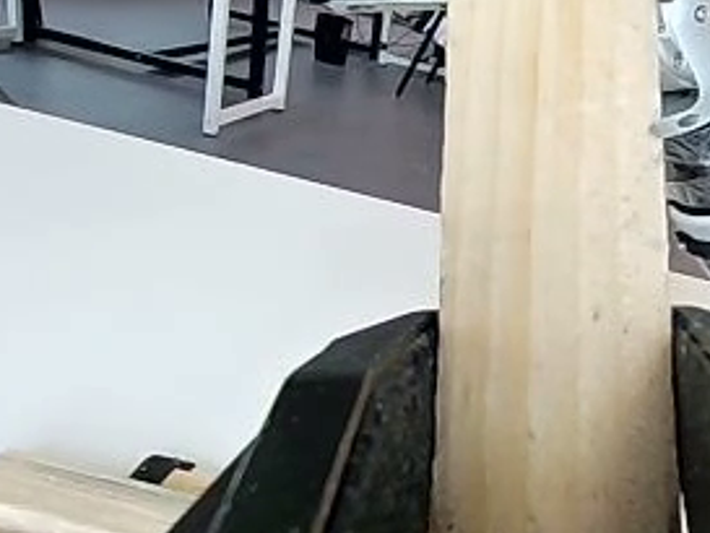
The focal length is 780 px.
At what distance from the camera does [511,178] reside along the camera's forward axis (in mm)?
97

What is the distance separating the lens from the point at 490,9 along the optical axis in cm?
10.5

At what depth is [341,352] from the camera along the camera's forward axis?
0.281 ft

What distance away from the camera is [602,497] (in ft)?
0.28

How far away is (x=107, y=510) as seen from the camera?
1.051 ft

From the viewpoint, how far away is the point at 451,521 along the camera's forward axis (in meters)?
0.09

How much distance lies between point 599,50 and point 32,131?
0.71 metres

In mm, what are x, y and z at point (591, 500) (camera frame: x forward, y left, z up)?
(85, -26, -26)

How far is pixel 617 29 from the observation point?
10.0 cm

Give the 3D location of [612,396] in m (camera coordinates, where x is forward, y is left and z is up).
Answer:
(0.087, -0.029, -0.015)

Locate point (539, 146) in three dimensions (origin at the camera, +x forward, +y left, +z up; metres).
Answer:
(0.098, -0.023, 0.015)

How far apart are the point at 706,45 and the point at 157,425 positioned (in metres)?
0.30

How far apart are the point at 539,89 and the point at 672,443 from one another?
0.156 feet

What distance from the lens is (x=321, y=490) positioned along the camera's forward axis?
0.06 metres

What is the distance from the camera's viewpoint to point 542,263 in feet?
0.30
